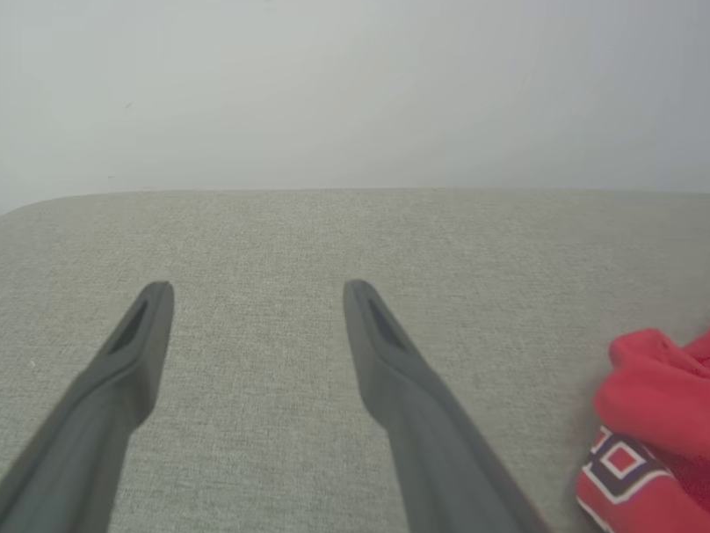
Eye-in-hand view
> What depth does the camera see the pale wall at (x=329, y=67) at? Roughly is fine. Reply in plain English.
Seen from the camera, the pale wall at (x=329, y=67) lies at a depth of 0.55 m.
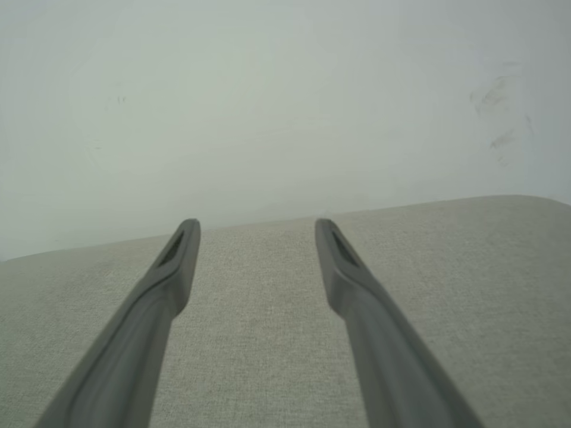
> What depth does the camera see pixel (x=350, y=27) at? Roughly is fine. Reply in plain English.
Seen from the camera, pixel (x=350, y=27) lies at a depth of 0.53 m.
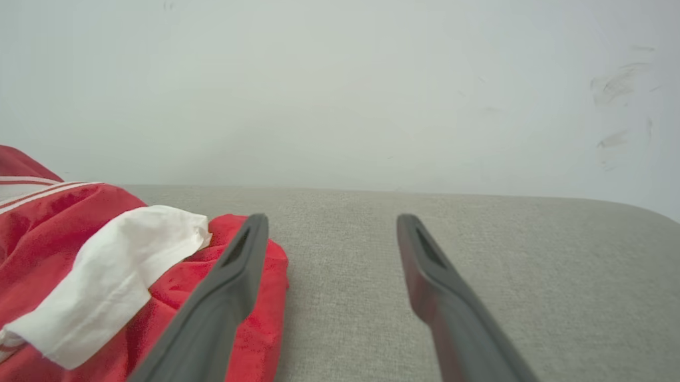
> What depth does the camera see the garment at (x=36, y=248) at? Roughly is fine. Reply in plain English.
Seen from the camera, the garment at (x=36, y=248) lies at a depth of 0.19 m.
